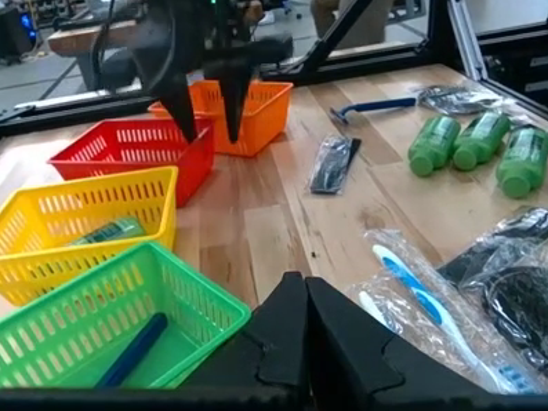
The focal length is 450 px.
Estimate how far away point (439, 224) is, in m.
0.42
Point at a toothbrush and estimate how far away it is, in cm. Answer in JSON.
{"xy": [503, 379], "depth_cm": 26.2}
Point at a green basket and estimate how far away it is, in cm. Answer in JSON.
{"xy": [53, 346], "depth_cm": 31.3}
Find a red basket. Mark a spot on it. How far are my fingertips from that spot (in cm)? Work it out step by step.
Where the fingertips would meet: at (304, 305), depth ≈ 11.0 cm
Red basket: at (123, 145), depth ≈ 62.8 cm
Ahead = object depth − fingertip depth = 62.8 − 11.0 = 51.8 cm
Right of the fingertips ≈ -20.5 cm
Down from the fingertips ≈ -13.5 cm
Distance = √(ahead² + right² + down²) = √(51.8² + (-20.5)² + (-13.5)²) = 57.3 cm
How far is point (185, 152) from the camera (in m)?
0.50
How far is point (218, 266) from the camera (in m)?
0.41
